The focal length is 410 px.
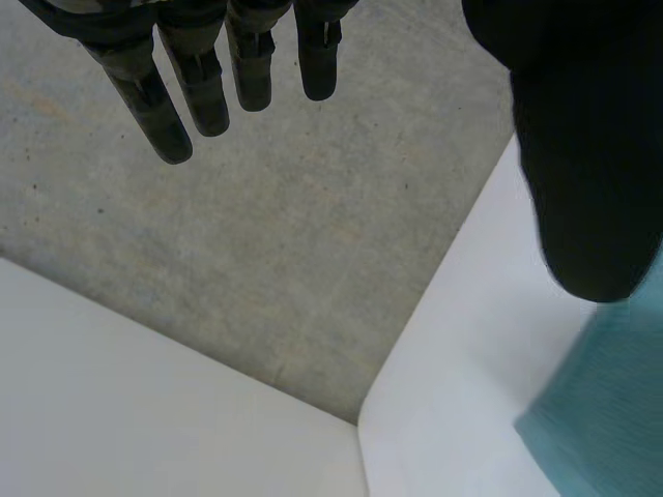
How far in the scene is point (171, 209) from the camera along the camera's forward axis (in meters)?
0.575

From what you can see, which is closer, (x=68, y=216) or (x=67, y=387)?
(x=67, y=387)

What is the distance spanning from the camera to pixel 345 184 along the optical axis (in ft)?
1.909

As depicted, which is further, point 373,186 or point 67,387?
point 373,186

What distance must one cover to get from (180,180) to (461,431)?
0.469m

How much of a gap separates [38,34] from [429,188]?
567 mm

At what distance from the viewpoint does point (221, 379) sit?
21.72 inches

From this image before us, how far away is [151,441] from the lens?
1.255 feet

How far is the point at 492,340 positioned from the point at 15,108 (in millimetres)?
668

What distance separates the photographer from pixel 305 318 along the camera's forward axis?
0.609 metres

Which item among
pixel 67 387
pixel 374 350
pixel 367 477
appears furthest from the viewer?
pixel 374 350

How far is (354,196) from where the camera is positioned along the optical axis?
585 mm

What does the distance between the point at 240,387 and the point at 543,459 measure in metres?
0.395

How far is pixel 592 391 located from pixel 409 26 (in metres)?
0.499

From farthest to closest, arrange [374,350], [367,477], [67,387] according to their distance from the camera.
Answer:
[374,350], [367,477], [67,387]

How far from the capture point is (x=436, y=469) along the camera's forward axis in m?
0.379

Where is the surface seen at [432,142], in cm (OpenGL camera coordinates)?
(14.3, 15.7, -57.9)

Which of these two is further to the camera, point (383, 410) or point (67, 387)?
point (383, 410)

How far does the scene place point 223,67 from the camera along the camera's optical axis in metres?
0.549

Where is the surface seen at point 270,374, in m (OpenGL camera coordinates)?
(-0.094, -0.186, -0.618)

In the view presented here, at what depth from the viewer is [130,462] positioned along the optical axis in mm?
349

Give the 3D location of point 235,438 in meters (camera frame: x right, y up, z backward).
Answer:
(-0.108, -0.209, -0.452)

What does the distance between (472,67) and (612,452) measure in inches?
19.76
